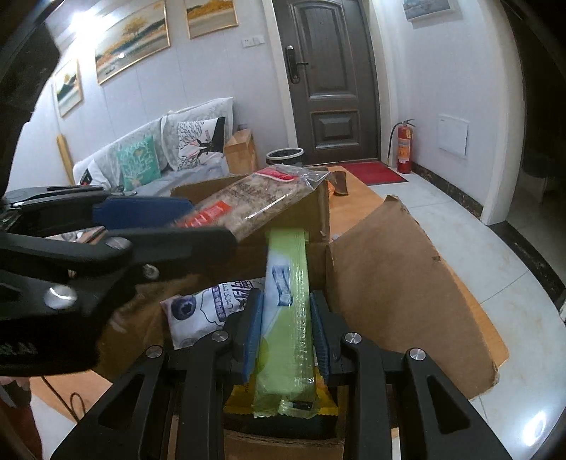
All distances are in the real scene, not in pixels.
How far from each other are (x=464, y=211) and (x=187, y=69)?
234.2cm

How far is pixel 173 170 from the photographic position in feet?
4.896

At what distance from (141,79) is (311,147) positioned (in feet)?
5.600

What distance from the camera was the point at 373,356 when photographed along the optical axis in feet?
0.207

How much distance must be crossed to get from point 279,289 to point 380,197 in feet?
1.425

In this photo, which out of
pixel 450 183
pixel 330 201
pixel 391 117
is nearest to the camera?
pixel 330 201

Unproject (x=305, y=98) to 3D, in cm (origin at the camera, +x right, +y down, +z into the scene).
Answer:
(21.5, -127.0, 164.3)

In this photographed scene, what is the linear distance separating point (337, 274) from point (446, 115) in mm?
1748

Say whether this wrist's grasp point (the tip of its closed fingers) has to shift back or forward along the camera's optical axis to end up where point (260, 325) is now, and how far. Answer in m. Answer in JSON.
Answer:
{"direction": "back", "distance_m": 0.031}

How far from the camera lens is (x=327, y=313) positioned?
94mm

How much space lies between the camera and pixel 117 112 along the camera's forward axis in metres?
1.244

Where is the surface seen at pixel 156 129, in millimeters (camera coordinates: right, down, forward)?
(-974, -870, 1333)

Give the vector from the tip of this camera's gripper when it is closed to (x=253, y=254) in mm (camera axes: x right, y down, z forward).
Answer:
(-26, -24, 63)

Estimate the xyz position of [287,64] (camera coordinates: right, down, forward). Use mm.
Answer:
(54, -1508, 1416)

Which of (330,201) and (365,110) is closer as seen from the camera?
(330,201)

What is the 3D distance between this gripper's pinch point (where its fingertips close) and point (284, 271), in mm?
19

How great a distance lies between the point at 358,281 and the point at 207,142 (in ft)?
5.058

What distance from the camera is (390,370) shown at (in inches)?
2.33

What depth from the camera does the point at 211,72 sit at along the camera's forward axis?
1.251 meters

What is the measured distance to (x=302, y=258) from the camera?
13.3 centimetres

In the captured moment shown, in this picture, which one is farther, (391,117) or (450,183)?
(391,117)

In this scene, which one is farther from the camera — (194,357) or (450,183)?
(450,183)

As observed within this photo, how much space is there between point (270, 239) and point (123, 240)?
10.7 centimetres

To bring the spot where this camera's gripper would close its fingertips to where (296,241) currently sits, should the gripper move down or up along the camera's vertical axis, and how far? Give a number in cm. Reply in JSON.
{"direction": "up", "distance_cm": 3.6}

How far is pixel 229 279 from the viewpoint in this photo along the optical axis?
0.689 feet

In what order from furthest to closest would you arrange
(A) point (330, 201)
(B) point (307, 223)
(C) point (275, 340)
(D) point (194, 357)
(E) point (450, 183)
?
1. (E) point (450, 183)
2. (A) point (330, 201)
3. (B) point (307, 223)
4. (C) point (275, 340)
5. (D) point (194, 357)

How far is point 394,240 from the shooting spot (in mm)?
115
